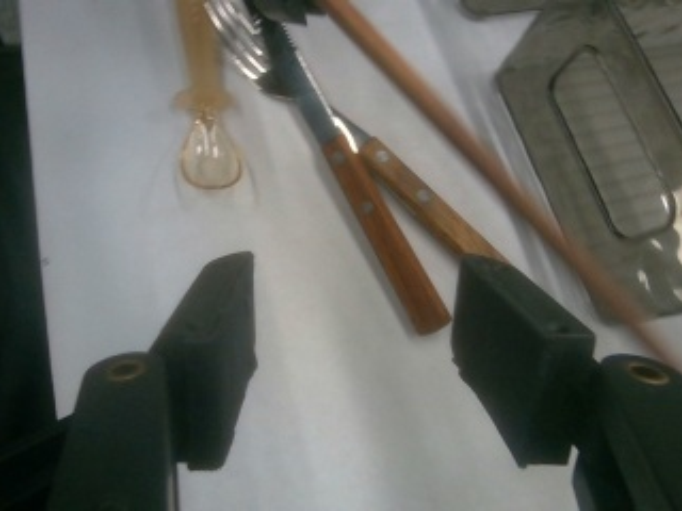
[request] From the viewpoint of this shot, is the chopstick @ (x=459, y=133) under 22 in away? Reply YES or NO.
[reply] YES.
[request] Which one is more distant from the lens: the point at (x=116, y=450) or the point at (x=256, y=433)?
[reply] point at (x=256, y=433)
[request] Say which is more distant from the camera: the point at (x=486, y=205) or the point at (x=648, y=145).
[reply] point at (x=486, y=205)
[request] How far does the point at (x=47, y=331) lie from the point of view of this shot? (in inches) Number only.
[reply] 7.1
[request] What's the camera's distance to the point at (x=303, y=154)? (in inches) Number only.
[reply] 8.9
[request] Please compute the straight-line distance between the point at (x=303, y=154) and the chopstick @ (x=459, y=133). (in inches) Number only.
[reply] 3.3
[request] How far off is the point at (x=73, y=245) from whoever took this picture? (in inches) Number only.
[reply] 7.5
